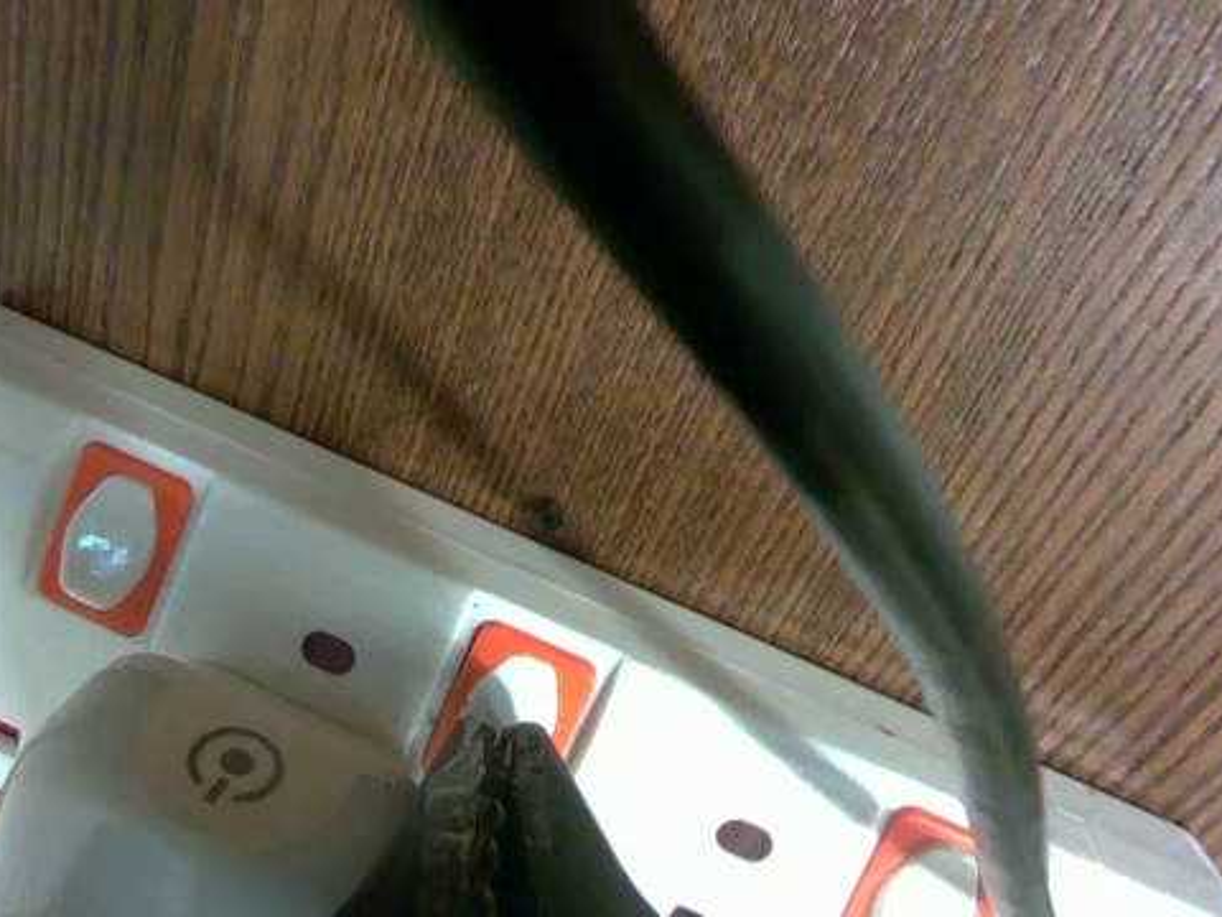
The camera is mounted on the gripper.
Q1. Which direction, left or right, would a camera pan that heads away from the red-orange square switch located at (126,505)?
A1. Right.

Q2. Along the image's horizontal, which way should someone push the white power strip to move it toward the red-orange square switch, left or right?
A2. Left.

